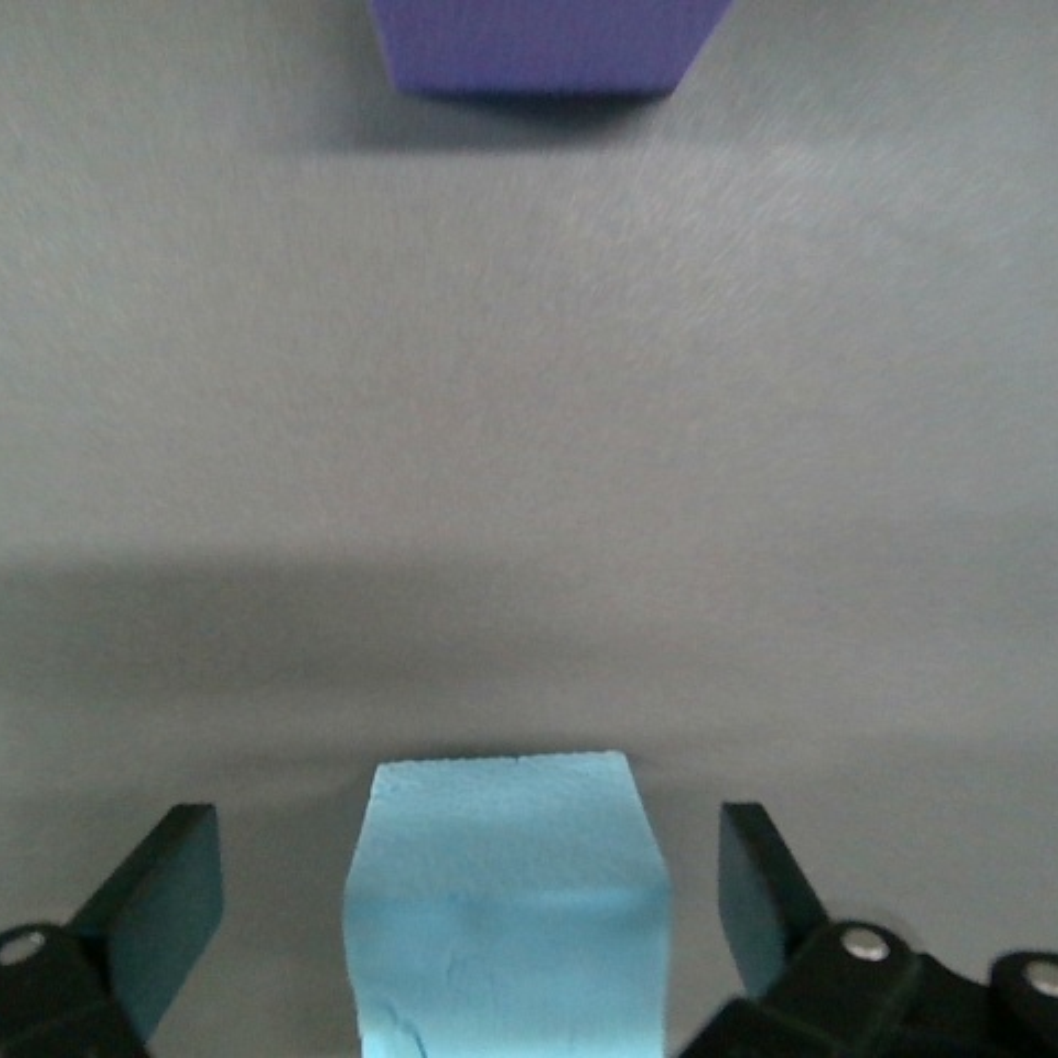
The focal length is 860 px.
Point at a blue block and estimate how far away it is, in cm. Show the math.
Pixel: (510, 880)
Edge pixels: (347, 905), (668, 905)
Size in pixels = 668 - 347 = 321 px
Real size ~ 5.5 cm
Depth = focal length * real size / size in pixels = 860 * 5.5 / 321 = 14.7 cm
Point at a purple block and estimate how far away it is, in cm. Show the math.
Pixel: (446, 45)
Edge pixels: (382, 47), (699, 47)
Size in pixels = 699 - 382 = 317 px
Real size ~ 6.0 cm
Depth = focal length * real size / size in pixels = 860 * 6.0 / 317 = 16.3 cm
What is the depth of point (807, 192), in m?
0.189
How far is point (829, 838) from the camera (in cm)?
21.3
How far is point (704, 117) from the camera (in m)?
0.186
